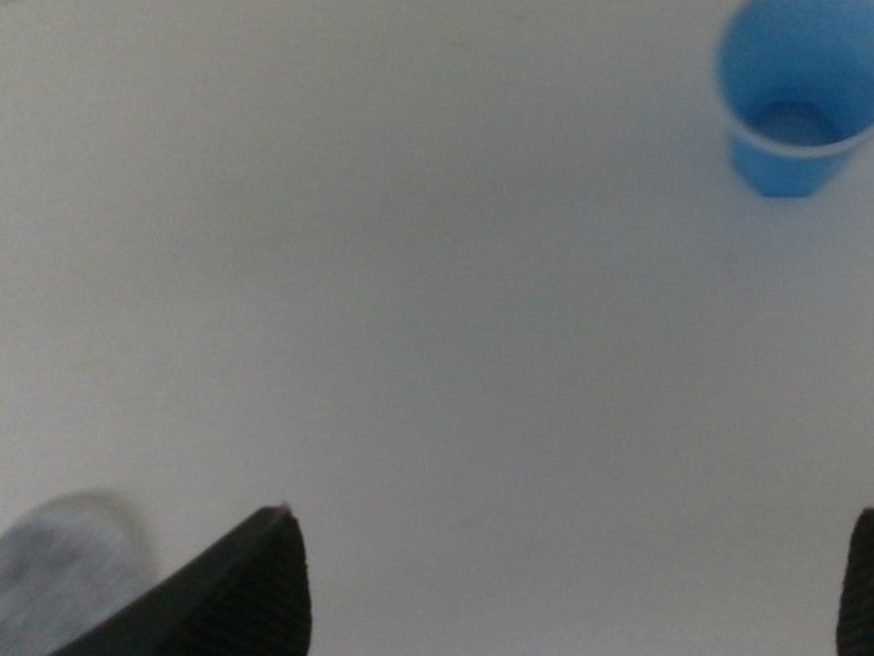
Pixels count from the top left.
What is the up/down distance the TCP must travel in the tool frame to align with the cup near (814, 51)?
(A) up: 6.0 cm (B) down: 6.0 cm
A

